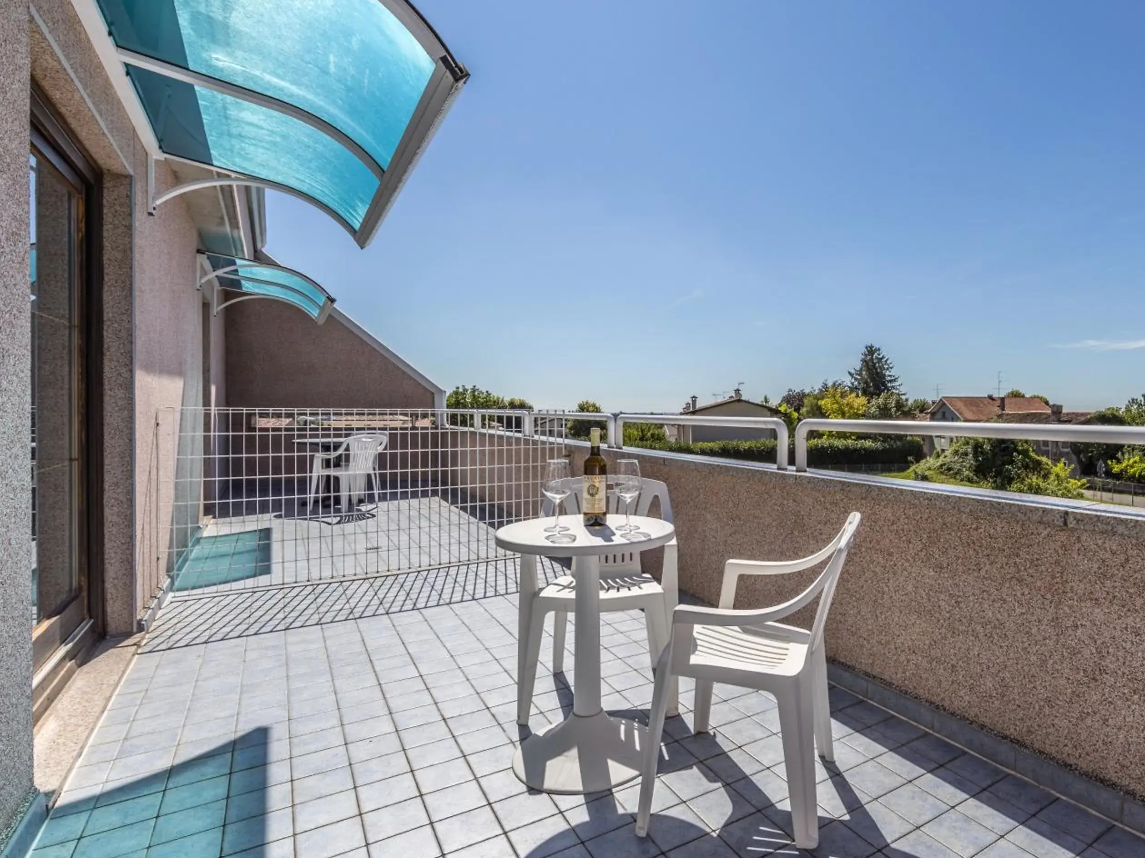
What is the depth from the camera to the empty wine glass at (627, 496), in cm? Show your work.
Edges: (628, 458), (628, 533)
Physical span parallel to the image plane ≈ 34.2 cm
Span in the image = 533 - 458 = 75 px
Focal length ≈ 590 px
Depth = focal length · physical span / span in the image = 590 · 34.2 / 75 = 269.0 cm
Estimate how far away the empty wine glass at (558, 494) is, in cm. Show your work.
Edges: (554, 459), (561, 542)
Physical span parallel to the image plane ≈ 38.7 cm
Span in the image = √((561 - 554)² + (542 - 459)²) = 83 px
Depth = focal length · physical span / span in the image = 590 · 38.7 / 83 = 275.1 cm
